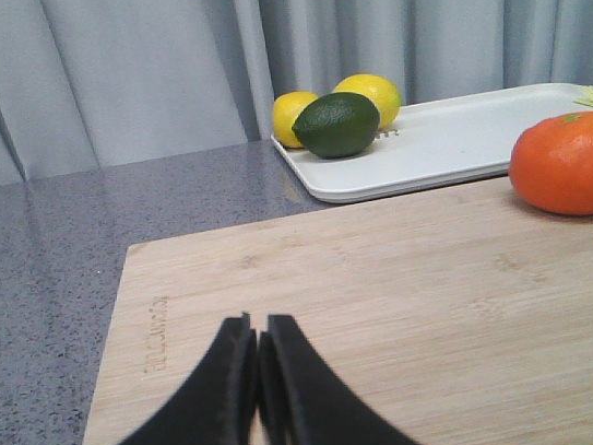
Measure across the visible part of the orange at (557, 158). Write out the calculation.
Real size ≈ 5.7 cm
Edge pixels: (557, 117), (557, 212)
Apparent size = 212 - 117 = 95 px
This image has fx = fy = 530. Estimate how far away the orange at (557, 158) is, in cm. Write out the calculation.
Distance = focal length × real size / apparent size = 530 × 5.7 / 95 = 31.8 cm
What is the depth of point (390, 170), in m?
0.49
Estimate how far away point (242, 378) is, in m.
0.10
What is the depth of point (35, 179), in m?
0.66
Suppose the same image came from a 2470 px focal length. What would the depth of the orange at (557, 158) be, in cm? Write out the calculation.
Distance = focal length × real size / apparent size = 2470 × 5.7 / 95 = 148.2 cm
